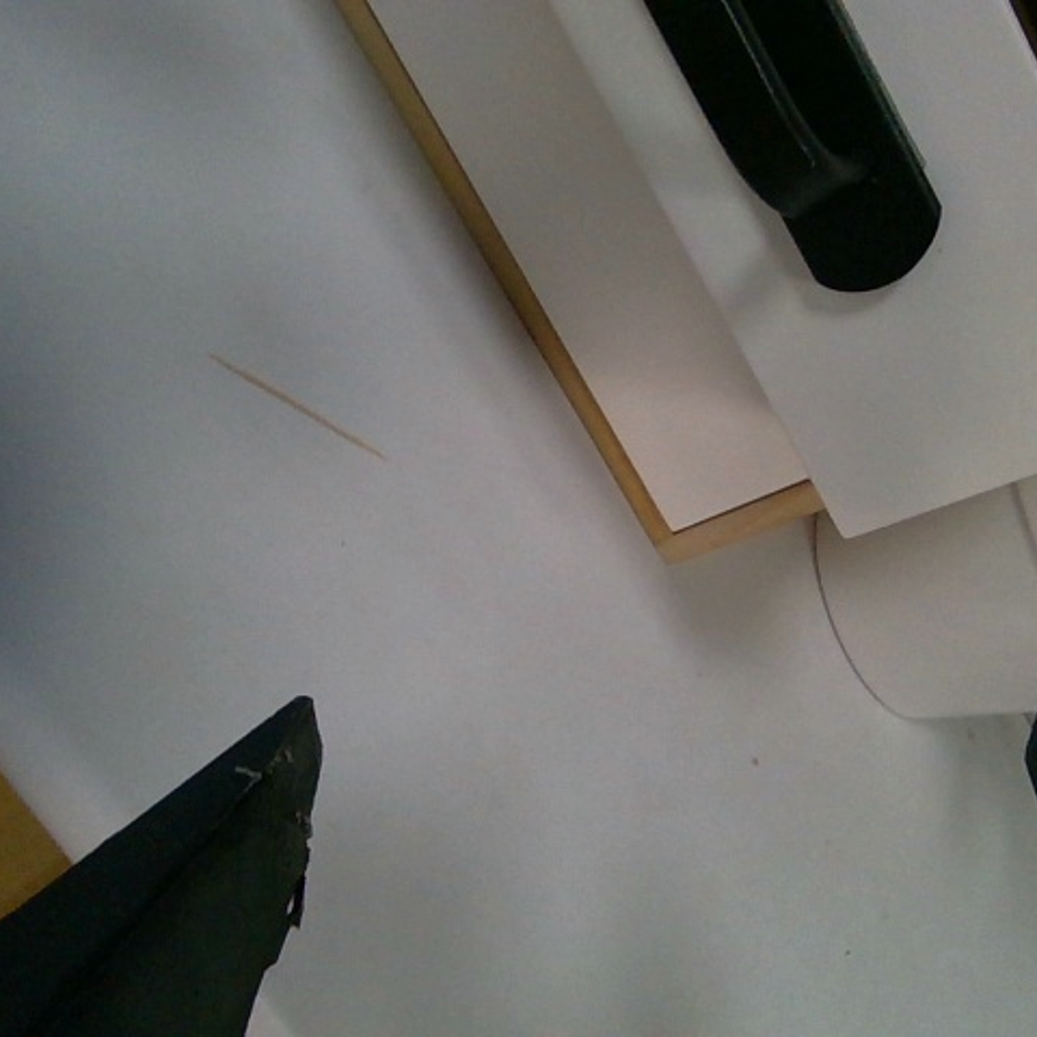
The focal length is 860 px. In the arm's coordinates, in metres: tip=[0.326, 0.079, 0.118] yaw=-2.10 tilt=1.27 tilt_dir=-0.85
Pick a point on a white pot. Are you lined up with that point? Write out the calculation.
White pot: pixel (977, 608)
Where the gripper would land if lowered vertically: (135, 897)
Error right in the image ≈ 0.289 m
Error up in the image ≈ 0.156 m
Image right, in the arm's axes = (cos(yaw), sin(yaw)) = (cos(-2.10), sin(-2.10)) = (-0.505, -0.863)
Image up, in the arm's axes = (-sin(yaw), cos(yaw)) = (0.863, -0.505)
Move = error right · image right + error up · image up = 0.289 · (-0.505, -0.863) + 0.156 · (0.863, -0.505) = (-0.011, -0.328) m
Goal = tip + move = (0.326, 0.079) + (-0.011, -0.328) = (0.315, -0.249) m
Length of the move = √((-0.011)² + (-0.328)²) = 0.328 m
Lined up (within 0.02 m)? 0.328 ≥ 0.02, so no
